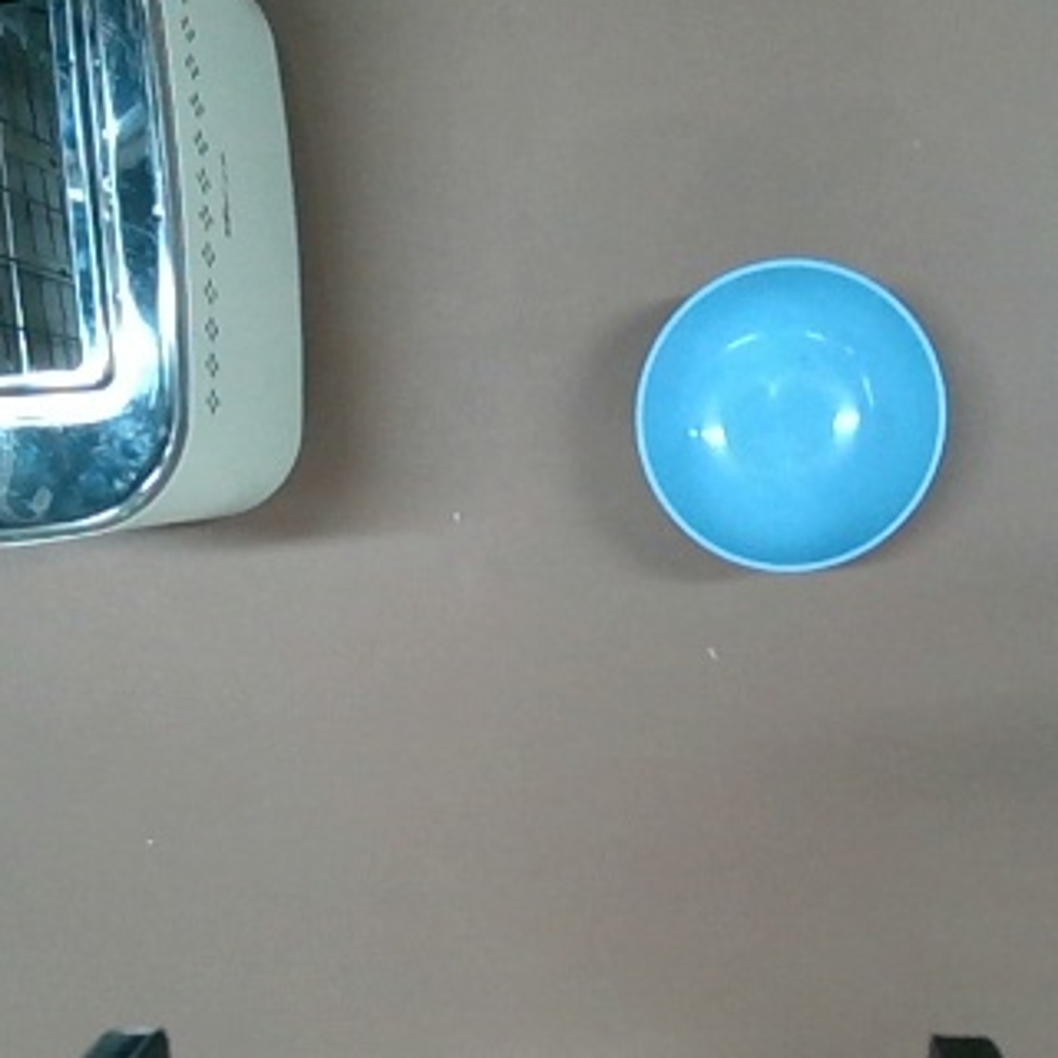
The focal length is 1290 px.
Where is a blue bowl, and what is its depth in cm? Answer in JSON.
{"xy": [791, 418], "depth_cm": 58.3}
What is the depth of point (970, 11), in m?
0.582
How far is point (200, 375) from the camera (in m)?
0.457
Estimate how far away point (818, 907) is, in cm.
62.9
